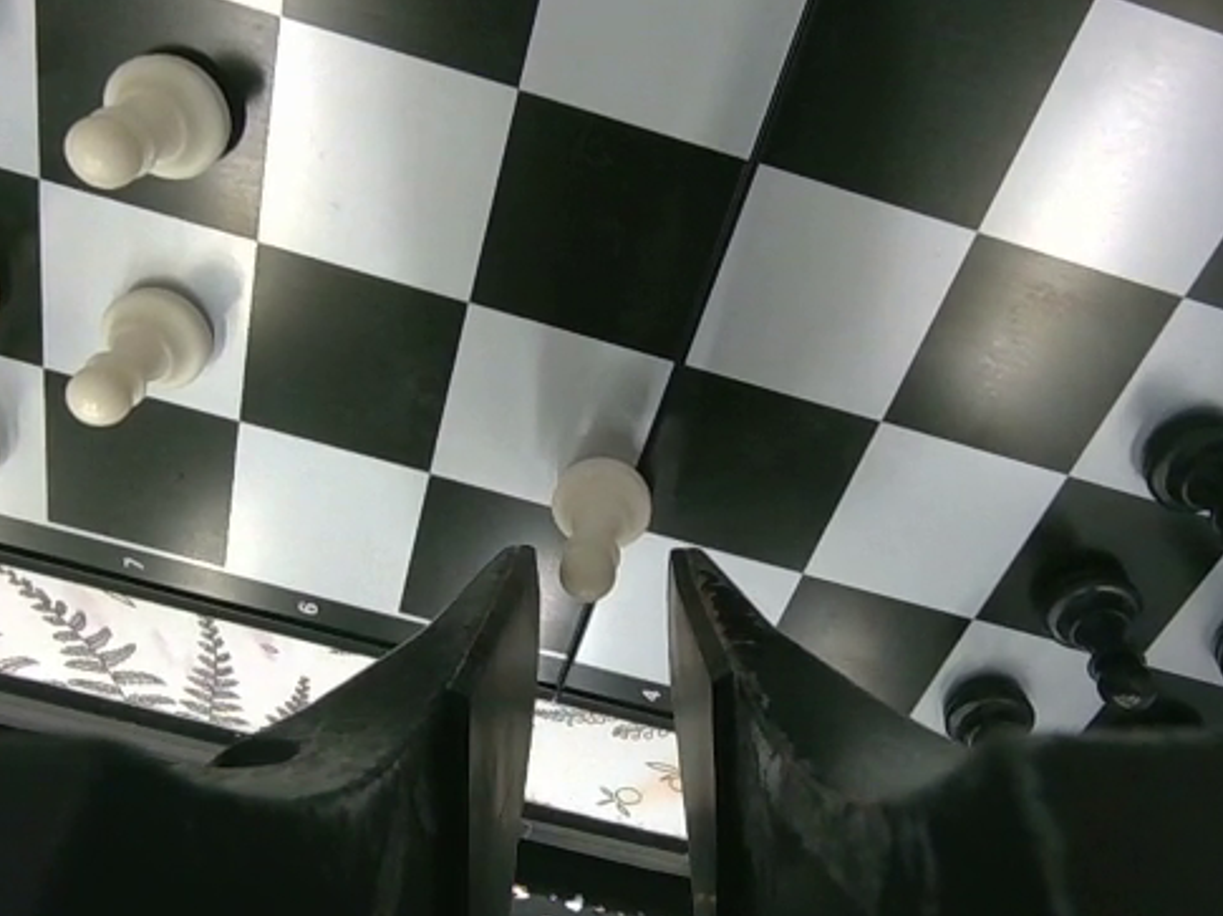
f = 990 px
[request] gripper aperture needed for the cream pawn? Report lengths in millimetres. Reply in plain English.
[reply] The cream pawn has a width of 13 mm.
